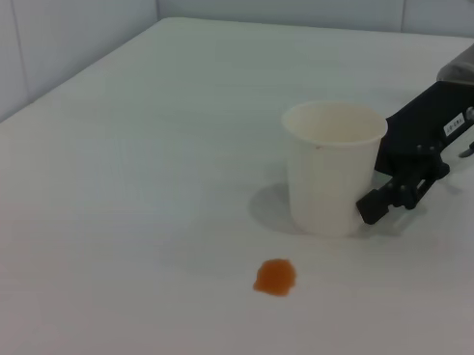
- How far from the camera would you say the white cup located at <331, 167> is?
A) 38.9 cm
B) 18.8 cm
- A
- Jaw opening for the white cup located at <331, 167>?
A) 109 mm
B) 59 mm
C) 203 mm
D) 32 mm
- B
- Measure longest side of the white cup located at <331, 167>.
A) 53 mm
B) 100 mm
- B
